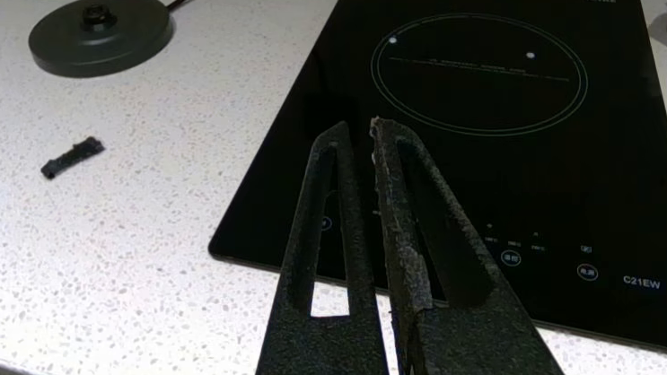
- Now find how far the spot at pixel column 507, row 78 is from the spot at pixel column 285, row 65. Report lengths in cm. Tell me briefly.
- The distance is about 20.4 centimeters.
- ok so the spot at pixel column 285, row 65 and the spot at pixel column 154, row 193, which one is further away from the camera in this shot
Tell me briefly.
- The spot at pixel column 285, row 65, by depth.
- Which is more close to camera, the spot at pixel column 490, row 173 or the spot at pixel column 507, row 78? Tell me briefly.
- The spot at pixel column 490, row 173 is closest.
- For this image, determine the depth of the spot at pixel column 301, row 65. Report lengths in cm. Tell me briefly.
- It's 54.3 centimeters away.
- what is distance of the spot at pixel column 35, row 367 to the camera
Report lengths in cm. Tell me briefly.
- Maybe 34.1 centimeters.
- From where this photo was taken, how far away is the spot at pixel column 160, row 55 in cm? Tell me briefly.
- Close to 56.4 centimeters.
- Judging from the image, how far is the spot at pixel column 160, row 55 from the spot at pixel column 154, row 193 in cm? Tell me briefly.
- My estimate is 19.1 centimeters.
